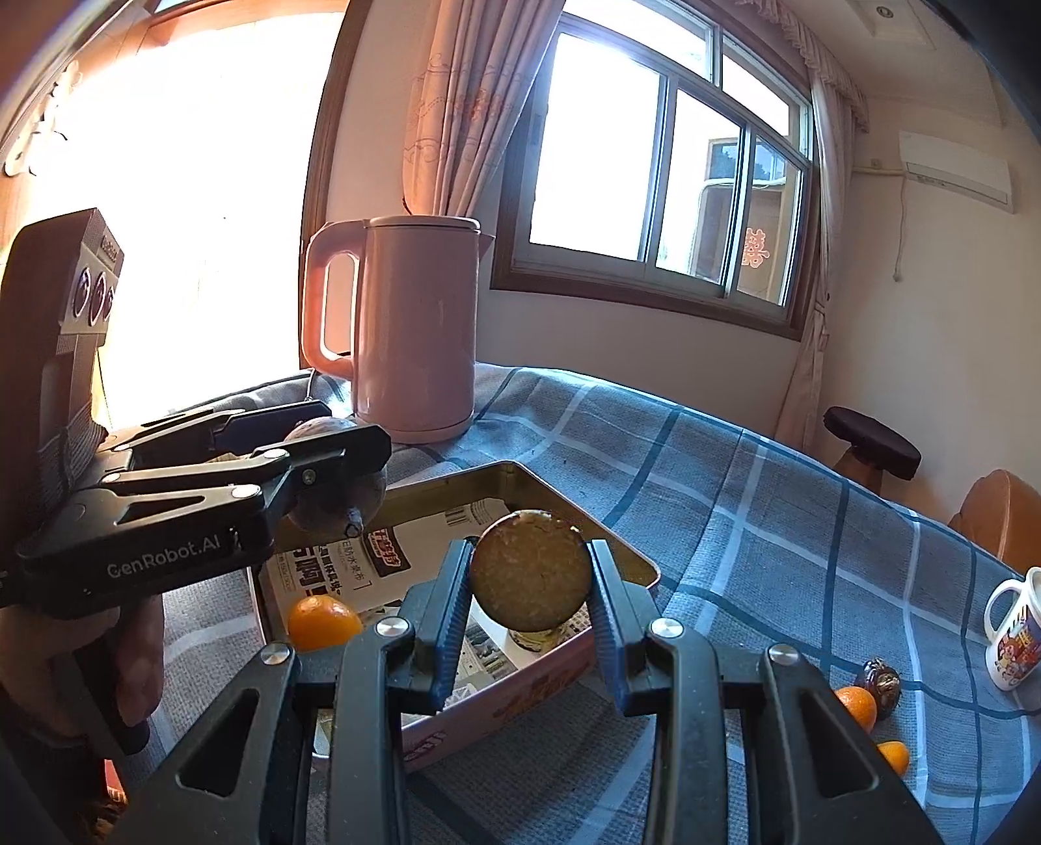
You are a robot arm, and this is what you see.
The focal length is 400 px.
If the purple fruit seen at [339, 494] should be pushed away from the brown halved fruit seen at [531, 576], do the fingers go on its right or left side in the camera image?
Answer:
right
If you were aiming the camera, would you swing it left or right to put the orange seen at [324, 623] dead centre?
Answer:
left
Which edge should a side-to-side scan start from, left or right, if the purple fruit seen at [339, 494] is meant to come ahead of the brown halved fruit seen at [531, 576]?
Answer:
left
